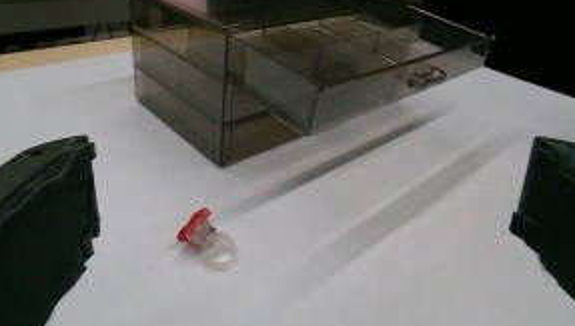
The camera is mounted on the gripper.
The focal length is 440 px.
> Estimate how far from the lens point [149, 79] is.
I'd estimate 36.4 centimeters.
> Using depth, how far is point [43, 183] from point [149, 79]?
Roughly 31.1 centimeters in a straight line.
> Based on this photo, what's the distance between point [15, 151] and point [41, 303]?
I get 28.8 centimeters.
